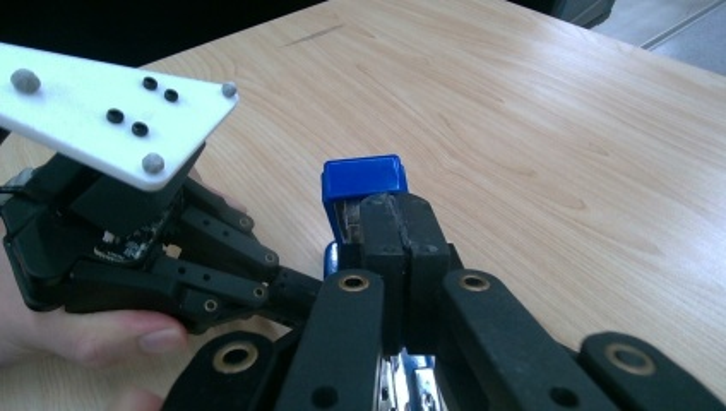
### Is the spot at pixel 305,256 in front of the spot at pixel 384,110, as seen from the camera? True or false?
true

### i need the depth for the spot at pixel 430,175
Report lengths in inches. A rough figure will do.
about 11 in

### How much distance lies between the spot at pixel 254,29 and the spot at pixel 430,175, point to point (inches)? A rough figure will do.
about 13 in

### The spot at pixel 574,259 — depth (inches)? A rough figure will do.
about 9 in

